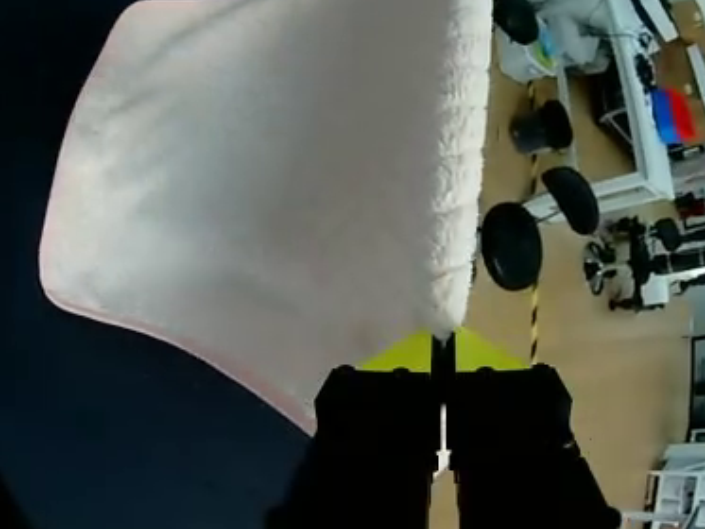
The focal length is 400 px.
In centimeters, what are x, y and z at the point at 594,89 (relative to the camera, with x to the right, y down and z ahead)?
(170.8, -123.4, 226.7)

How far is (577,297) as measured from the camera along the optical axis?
1.95m

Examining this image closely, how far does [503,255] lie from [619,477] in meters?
2.21

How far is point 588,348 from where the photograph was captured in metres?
1.95

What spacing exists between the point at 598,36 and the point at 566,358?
2.00 metres

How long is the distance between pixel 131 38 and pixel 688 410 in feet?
15.90

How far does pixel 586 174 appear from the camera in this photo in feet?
6.78

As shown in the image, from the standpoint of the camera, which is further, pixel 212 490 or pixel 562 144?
pixel 562 144

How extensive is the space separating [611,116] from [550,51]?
0.90 meters

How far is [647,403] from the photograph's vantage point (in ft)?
7.63

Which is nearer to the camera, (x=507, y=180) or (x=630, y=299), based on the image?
(x=507, y=180)

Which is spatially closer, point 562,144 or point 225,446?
point 225,446

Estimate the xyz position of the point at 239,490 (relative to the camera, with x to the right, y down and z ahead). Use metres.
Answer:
(-0.135, 0.245, 0.371)

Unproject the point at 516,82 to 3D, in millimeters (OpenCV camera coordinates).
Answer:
(851, -964, 1820)

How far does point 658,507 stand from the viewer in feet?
7.13

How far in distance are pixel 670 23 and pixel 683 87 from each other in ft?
2.21

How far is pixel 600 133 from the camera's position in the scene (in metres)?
2.24

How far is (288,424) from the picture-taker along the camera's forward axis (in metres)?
0.41

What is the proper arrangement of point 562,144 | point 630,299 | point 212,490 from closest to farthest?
point 212,490, point 562,144, point 630,299

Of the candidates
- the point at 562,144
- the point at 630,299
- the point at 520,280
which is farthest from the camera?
the point at 630,299

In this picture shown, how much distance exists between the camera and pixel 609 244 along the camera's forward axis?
7.047 ft

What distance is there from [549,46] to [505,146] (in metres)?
0.63

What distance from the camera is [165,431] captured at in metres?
0.34
